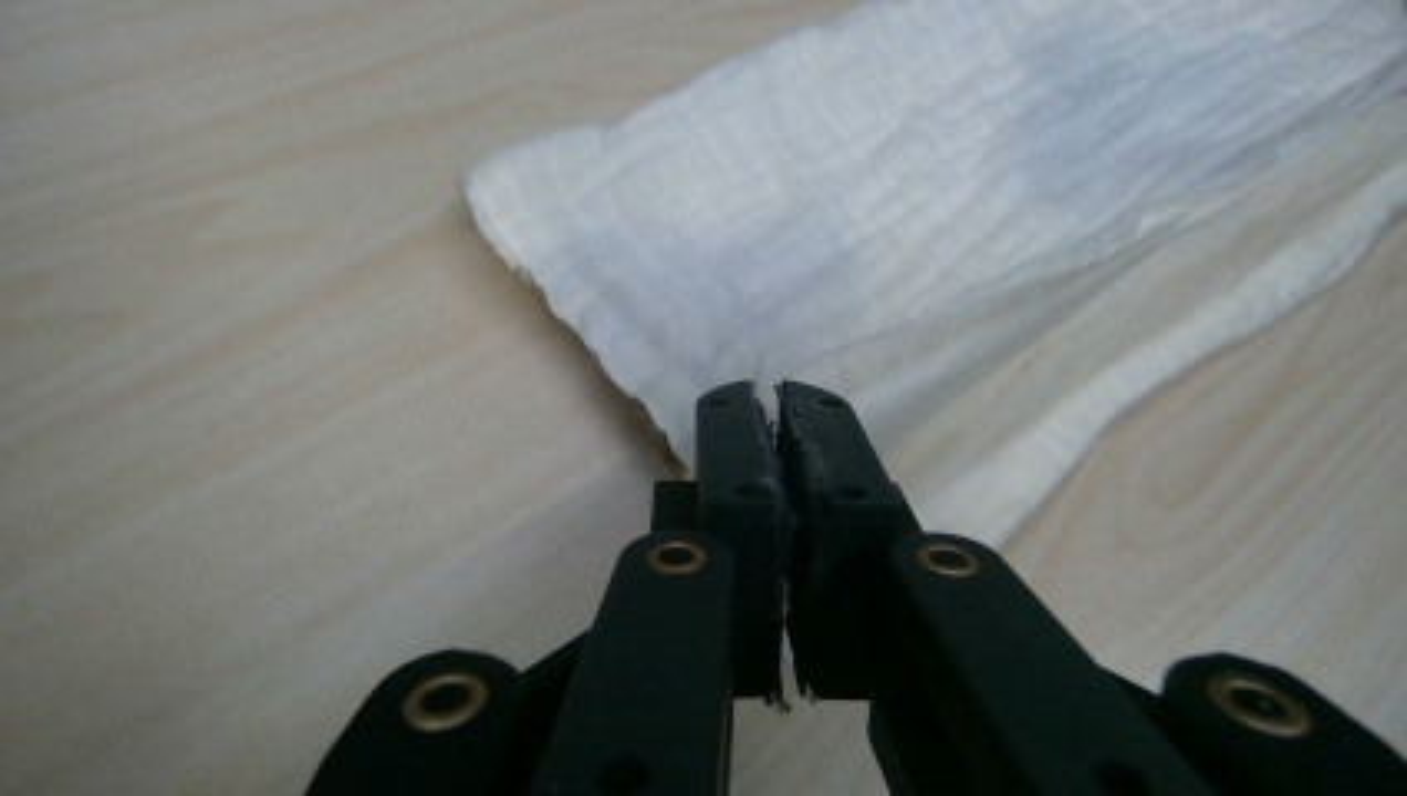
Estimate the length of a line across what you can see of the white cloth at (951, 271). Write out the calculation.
Real size ≈ 21.0 cm
Endpoints: (519, 271), (1342, 271)
Size in the image = 1342 - 519 = 823 px
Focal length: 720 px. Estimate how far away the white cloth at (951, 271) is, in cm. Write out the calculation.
Distance from the camera = focal length * real size / size in the image = 720 * 21.0 / 823 = 18.4 cm
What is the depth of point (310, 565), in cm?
13.1
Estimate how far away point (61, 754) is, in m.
0.114
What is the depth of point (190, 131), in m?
0.187
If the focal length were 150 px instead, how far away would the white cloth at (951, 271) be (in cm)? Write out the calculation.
Distance from the camera = focal length * real size / size in the image = 150 * 21.0 / 823 = 3.8 cm
